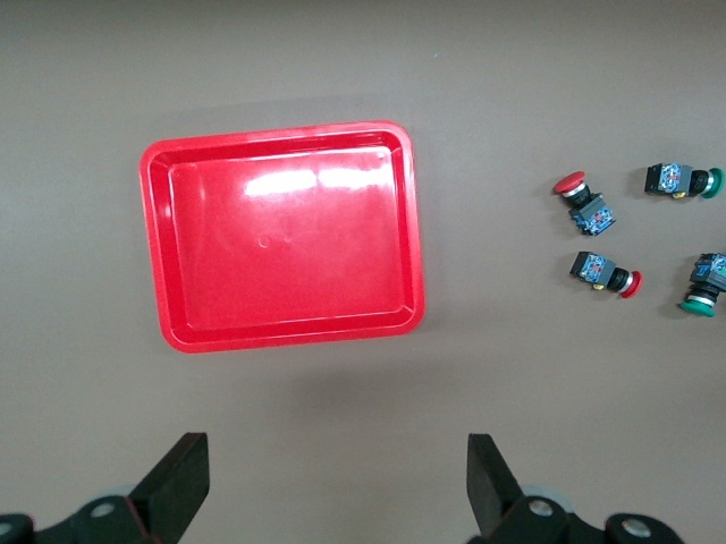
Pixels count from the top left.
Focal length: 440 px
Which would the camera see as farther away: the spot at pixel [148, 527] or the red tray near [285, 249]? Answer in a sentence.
Of the pair the spot at pixel [148, 527] and the red tray near [285, 249], the one farther out is the red tray near [285, 249].
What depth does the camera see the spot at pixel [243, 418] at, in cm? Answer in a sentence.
In camera coordinates, the spot at pixel [243, 418] has a depth of 59.1 centimeters.
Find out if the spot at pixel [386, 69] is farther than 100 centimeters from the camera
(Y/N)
N.
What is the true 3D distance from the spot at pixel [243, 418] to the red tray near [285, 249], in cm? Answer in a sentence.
The direct distance between the spot at pixel [243, 418] and the red tray near [285, 249] works out to 23.6 centimeters.
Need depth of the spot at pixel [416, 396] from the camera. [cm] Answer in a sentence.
From the viewpoint of this photo, the spot at pixel [416, 396] is 59.0 centimeters away.
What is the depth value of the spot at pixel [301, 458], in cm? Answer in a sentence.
Relative to the camera, the spot at pixel [301, 458] sits at a depth of 59.7 centimeters.
